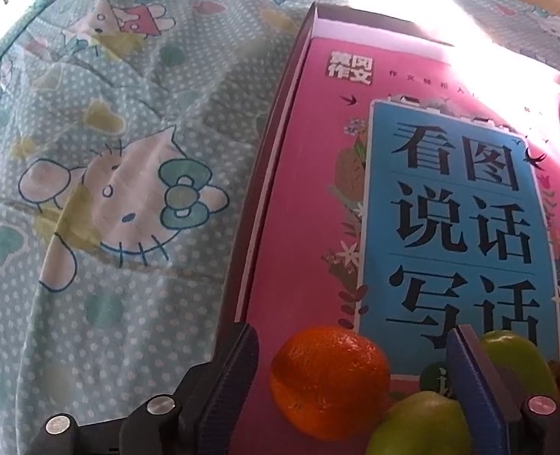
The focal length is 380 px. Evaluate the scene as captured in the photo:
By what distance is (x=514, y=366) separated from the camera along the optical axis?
111mm

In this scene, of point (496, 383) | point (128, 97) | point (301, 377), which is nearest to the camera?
point (496, 383)

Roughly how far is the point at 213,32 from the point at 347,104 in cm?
12.3

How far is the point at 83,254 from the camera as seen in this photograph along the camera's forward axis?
0.540 feet

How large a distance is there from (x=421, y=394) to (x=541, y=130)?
0.216 metres

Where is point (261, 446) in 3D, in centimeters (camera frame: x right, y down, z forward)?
(-1.1, 8.5, 13.0)

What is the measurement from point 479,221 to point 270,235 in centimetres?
11.1

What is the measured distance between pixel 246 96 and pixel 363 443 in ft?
0.628

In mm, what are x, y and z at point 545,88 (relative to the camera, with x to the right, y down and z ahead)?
(204, -114, 230)

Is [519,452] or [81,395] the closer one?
[519,452]

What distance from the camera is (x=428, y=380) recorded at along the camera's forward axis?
14.4 cm

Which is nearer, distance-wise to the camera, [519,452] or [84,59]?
[519,452]

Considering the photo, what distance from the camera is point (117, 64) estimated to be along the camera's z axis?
23.1 centimetres

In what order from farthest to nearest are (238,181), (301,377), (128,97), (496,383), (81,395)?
(128,97) → (238,181) → (81,395) → (301,377) → (496,383)

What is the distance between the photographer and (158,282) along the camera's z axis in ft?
0.527

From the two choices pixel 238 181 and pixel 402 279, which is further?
pixel 238 181

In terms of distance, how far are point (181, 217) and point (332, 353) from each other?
0.329ft

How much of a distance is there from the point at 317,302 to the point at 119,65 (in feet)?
0.681

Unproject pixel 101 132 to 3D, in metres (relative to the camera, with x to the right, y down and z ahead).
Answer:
(-0.112, -0.057, 0.210)

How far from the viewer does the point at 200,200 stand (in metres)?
0.185

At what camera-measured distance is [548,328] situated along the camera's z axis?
152 mm

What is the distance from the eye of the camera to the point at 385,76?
0.773 feet

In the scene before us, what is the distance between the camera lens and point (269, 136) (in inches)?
6.98
